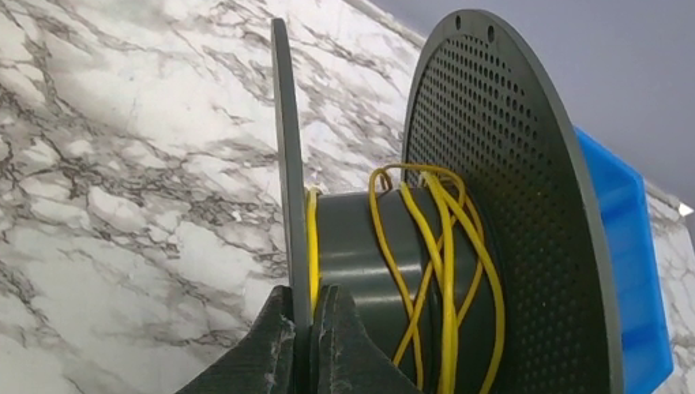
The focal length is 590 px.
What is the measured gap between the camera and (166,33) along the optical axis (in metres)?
0.469

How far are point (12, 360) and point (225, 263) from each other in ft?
0.458

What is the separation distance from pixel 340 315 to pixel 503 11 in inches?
24.09

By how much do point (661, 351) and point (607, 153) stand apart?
0.613 ft

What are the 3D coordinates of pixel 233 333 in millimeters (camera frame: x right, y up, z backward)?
(-73, -88, -377)

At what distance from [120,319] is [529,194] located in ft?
0.886

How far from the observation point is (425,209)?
0.183m

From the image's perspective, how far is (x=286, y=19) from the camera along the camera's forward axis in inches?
22.04

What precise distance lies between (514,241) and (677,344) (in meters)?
0.634

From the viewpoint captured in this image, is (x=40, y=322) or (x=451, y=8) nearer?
(x=40, y=322)

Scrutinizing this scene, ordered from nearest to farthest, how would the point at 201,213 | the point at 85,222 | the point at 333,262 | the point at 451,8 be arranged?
the point at 333,262 < the point at 85,222 < the point at 201,213 < the point at 451,8

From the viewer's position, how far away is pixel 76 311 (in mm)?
330

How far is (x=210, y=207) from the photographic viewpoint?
1.355 feet

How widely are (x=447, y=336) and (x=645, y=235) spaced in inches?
16.50

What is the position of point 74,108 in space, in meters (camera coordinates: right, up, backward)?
(-0.181, 0.058, -0.392)

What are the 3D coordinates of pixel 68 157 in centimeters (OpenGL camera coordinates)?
(-17.6, 2.5, -37.3)

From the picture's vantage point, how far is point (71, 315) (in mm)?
327

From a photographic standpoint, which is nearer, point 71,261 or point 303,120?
point 71,261

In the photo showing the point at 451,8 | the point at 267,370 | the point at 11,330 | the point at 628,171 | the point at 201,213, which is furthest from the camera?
the point at 451,8

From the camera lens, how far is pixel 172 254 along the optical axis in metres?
0.380

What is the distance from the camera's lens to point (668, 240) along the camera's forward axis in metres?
0.785

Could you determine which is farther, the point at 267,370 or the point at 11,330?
the point at 11,330

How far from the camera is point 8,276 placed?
32.0 cm
